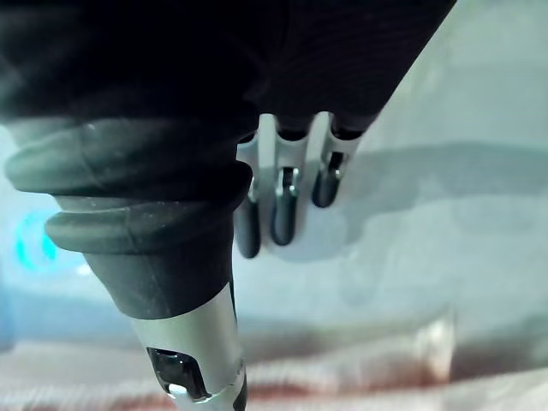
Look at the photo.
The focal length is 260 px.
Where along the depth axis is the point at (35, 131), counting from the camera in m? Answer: 0.044
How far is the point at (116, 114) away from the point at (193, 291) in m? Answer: 0.045
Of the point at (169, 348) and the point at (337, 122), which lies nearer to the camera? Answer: point at (169, 348)
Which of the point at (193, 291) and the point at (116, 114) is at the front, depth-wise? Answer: point at (116, 114)
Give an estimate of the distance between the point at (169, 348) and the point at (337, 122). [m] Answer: 0.100
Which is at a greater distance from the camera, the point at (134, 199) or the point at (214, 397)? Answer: point at (214, 397)
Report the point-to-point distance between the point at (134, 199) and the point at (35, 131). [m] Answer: 0.019
